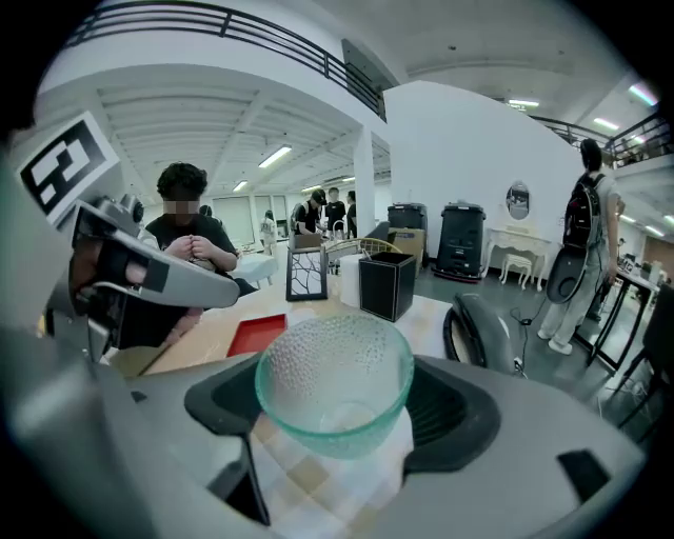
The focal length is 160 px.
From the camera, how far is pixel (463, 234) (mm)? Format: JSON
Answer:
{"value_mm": 1731}
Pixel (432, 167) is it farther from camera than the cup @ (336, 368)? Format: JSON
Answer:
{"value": true}
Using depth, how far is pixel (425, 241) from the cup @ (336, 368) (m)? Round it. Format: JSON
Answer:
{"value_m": 2.64}
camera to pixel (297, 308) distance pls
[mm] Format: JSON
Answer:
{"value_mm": 369}
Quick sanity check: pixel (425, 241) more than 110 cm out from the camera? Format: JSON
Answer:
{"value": true}
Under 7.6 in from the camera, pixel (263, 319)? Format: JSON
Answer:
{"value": false}
